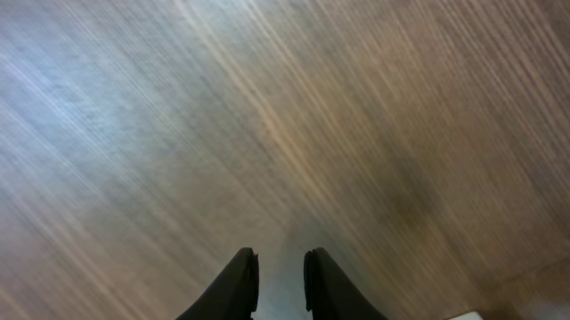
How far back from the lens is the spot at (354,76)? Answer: 6 inches, roughly.
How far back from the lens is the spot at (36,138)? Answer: 6 inches, roughly.
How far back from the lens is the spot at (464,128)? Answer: 6 inches, roughly.
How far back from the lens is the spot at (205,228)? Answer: 7 inches, roughly.
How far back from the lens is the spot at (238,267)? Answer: 3 inches, roughly.
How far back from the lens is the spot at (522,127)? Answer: 6 inches, roughly.
